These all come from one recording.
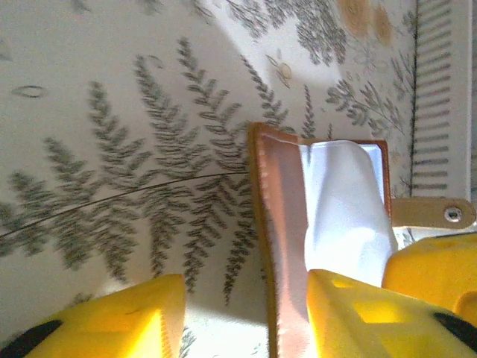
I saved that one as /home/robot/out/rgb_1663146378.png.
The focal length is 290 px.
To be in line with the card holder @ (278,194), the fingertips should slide 1.2 centimetres to the right.
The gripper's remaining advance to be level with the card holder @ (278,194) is 2.3 centimetres.
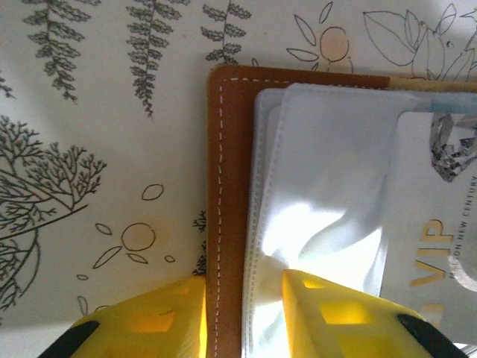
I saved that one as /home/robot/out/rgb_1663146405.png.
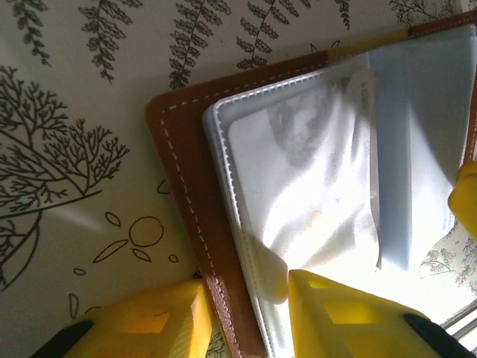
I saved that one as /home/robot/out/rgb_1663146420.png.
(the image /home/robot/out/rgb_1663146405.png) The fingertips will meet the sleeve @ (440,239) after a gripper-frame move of 7.0 centimetres to the right, 0.7 centimetres up and 1.5 centimetres forward.
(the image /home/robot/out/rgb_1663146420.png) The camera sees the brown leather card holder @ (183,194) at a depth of 8.0 centimetres.
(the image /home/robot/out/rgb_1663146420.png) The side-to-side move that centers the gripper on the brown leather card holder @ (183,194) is 1.8 centimetres to the left.
